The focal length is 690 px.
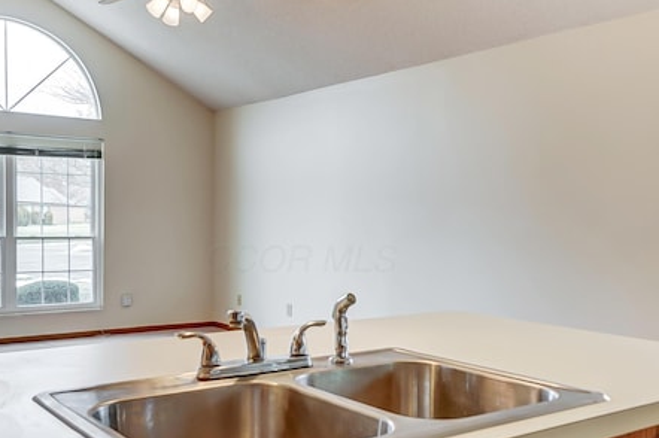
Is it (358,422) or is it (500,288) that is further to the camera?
(500,288)

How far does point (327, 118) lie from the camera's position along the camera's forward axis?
20.1ft

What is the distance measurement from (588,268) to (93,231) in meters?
4.88

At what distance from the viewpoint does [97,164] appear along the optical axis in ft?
22.9

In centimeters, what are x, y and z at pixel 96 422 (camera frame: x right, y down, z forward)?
(-38, 33, 108)

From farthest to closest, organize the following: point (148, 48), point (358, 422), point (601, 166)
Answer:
point (148, 48), point (601, 166), point (358, 422)

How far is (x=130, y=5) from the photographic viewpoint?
234 inches

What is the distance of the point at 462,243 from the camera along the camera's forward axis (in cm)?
490

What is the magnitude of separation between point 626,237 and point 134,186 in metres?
4.94

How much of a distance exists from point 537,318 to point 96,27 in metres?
5.01

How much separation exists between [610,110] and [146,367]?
135 inches

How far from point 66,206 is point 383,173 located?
11.0 ft

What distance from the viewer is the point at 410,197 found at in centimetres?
530

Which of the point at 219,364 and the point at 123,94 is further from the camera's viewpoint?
the point at 123,94

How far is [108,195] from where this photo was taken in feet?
22.9

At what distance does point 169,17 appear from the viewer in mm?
3878

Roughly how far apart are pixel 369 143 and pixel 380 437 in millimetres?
4763

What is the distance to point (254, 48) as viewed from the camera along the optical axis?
19.1 ft

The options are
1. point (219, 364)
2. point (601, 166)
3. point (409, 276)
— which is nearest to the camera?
point (219, 364)

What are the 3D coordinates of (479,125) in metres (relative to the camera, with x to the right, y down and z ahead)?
(1.02, -0.63, 4.80)

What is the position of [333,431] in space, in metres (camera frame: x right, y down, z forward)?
(0.01, 0.39, 1.26)

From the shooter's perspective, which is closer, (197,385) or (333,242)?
(197,385)

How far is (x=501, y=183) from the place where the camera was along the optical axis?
4658mm
